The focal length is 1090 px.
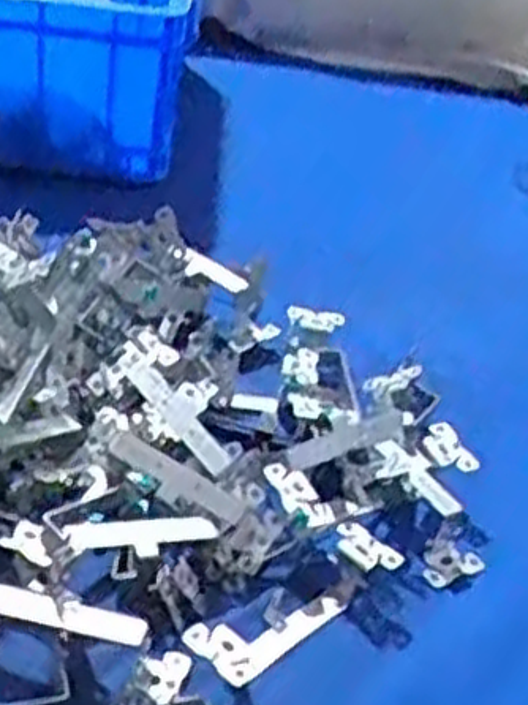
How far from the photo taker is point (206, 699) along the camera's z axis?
1.451 ft

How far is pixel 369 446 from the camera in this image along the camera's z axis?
1.834 ft

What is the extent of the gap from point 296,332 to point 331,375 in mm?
33

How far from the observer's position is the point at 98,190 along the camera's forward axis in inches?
31.02

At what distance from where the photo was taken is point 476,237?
94.0 cm

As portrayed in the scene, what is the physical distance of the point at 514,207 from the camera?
891 millimetres

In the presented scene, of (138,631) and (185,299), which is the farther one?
(185,299)

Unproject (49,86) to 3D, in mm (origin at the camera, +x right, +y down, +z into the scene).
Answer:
(-146, -180, 748)

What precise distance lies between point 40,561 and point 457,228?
60.2cm

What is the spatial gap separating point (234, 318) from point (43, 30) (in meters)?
0.243

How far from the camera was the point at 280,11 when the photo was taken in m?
0.998

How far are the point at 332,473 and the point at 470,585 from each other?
8.5 cm

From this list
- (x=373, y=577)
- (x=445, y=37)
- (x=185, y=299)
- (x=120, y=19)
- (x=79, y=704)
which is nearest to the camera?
(x=79, y=704)

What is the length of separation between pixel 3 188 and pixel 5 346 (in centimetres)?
29.3

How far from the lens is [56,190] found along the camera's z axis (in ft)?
2.584

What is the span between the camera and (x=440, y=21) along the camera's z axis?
3.139 ft

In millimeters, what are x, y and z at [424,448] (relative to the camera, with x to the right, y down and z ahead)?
(81, 49, 565)

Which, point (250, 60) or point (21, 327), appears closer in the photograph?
point (21, 327)

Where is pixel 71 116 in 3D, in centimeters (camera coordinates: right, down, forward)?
(-13.3, -16.2, 76.1)

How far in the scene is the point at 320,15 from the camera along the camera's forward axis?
100.5cm

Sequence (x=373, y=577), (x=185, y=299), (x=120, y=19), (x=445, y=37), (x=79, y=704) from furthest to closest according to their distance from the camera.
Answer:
(x=445, y=37), (x=120, y=19), (x=185, y=299), (x=373, y=577), (x=79, y=704)

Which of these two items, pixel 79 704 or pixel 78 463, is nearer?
pixel 79 704

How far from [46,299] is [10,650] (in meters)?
0.191
